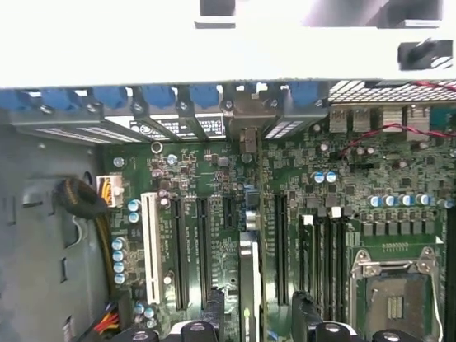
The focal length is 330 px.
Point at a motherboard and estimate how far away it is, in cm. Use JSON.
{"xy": [312, 212], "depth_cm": 26.5}
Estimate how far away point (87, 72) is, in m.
0.105
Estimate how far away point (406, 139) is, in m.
0.235
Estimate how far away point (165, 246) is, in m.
0.262
